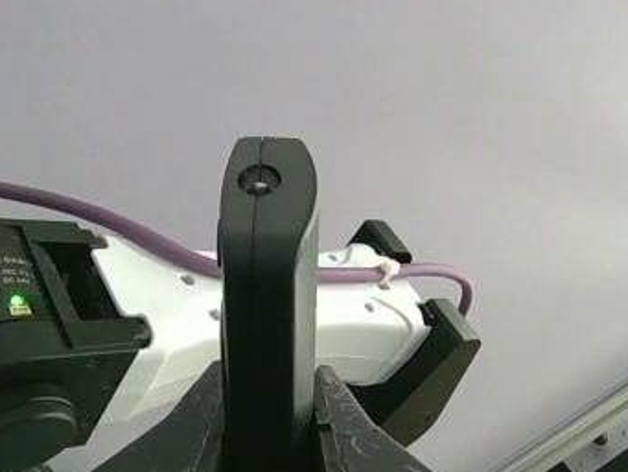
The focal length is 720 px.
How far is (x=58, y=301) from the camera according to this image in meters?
0.238

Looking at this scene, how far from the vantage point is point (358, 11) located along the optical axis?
0.857 meters

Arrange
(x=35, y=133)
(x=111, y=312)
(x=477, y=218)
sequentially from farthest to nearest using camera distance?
(x=477, y=218) > (x=35, y=133) > (x=111, y=312)

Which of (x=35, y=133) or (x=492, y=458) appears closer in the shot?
(x=35, y=133)

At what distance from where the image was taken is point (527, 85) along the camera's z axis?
885 millimetres

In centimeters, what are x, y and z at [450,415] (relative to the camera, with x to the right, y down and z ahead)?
(17.3, 22.9, 90.9)

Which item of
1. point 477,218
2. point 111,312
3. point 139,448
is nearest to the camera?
point 139,448

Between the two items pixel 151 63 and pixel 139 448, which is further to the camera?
pixel 151 63

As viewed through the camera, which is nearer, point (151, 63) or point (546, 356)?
point (151, 63)

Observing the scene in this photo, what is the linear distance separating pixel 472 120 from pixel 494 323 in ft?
0.823

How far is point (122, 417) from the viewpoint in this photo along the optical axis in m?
0.264

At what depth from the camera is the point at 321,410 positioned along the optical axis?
11.3cm

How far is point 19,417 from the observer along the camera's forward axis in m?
0.211

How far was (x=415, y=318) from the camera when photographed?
0.365 meters

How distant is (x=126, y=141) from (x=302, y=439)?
781 millimetres

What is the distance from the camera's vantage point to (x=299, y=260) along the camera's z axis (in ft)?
0.294

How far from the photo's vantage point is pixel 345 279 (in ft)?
1.144

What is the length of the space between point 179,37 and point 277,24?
0.114m

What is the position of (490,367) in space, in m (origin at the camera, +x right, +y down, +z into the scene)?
(0.223, 0.167, 0.910)

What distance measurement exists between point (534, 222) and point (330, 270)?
24.29 inches

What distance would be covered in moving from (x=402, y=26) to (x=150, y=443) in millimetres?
825

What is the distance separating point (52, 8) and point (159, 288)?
656 millimetres

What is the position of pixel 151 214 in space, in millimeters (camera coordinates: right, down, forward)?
(-193, -25, 848)
